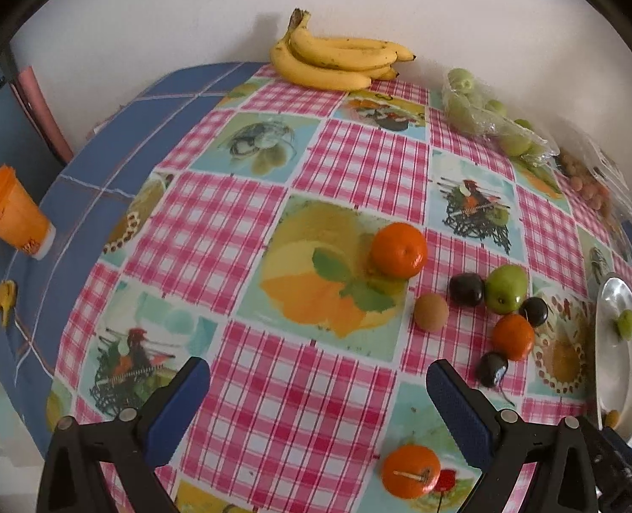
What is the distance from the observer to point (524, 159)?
0.891 ft

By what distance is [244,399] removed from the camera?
0.15 meters

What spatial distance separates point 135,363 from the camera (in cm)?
15.5

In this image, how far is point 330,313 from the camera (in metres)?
0.18

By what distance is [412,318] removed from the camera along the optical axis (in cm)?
17.8

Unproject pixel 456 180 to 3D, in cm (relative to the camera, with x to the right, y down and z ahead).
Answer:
(15.2, -8.6, 24.7)

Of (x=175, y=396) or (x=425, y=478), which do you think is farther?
(x=425, y=478)

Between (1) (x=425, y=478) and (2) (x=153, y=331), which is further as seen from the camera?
(2) (x=153, y=331)

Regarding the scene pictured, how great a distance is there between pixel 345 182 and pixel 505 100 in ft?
1.18

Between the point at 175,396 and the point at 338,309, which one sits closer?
the point at 175,396

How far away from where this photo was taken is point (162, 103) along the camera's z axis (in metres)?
0.35

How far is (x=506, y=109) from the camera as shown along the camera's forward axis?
296mm

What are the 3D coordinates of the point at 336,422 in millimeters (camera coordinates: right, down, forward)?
(13, 106, 144)

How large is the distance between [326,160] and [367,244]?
10.4cm

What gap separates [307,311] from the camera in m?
0.18

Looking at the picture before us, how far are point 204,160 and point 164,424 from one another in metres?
0.26

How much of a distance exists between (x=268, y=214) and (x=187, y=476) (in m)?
0.22
